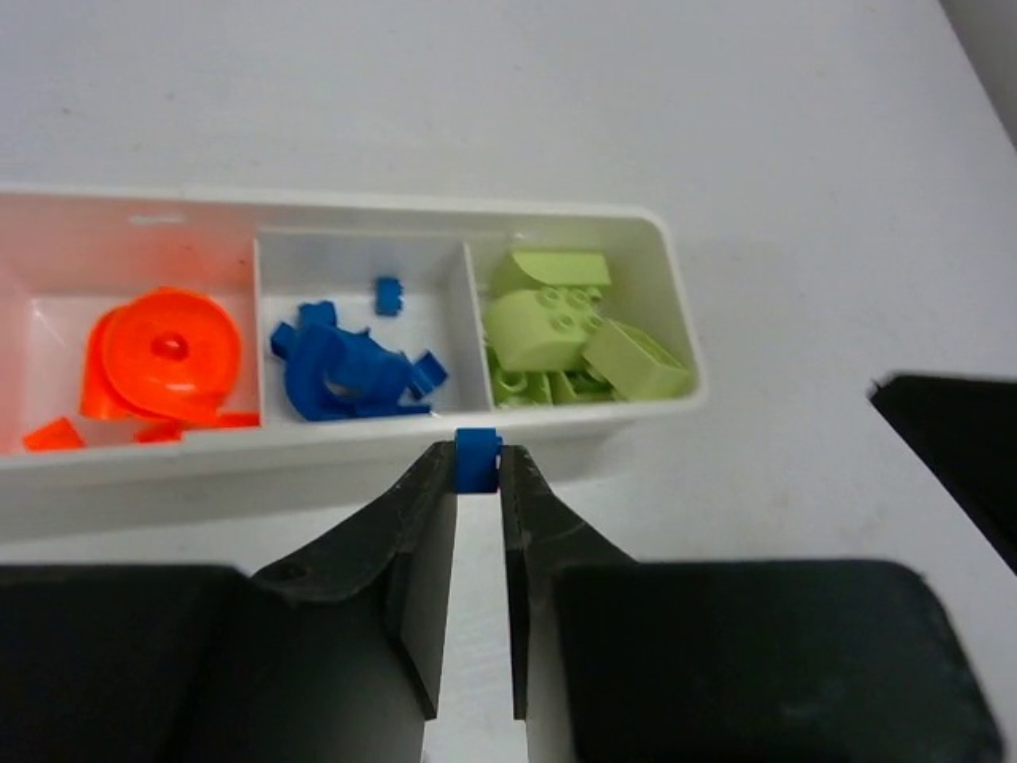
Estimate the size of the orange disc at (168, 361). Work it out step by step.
True size ≈ 4.7 cm
Edges: (157, 413), (184, 292)
Apparent size = √((184 - 157)² + (413 - 292)²) = 124 px
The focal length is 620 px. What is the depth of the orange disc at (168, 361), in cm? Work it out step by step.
Distance from the camera = focal length · true size / apparent size = 620 · 4.7 / 124 = 23.5 cm
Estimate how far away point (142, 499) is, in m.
0.240
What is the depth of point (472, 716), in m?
0.249
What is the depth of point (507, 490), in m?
0.114
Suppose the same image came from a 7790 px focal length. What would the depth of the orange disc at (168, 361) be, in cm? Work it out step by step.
Distance from the camera = focal length · true size / apparent size = 7790 · 4.7 / 124 = 295.3 cm
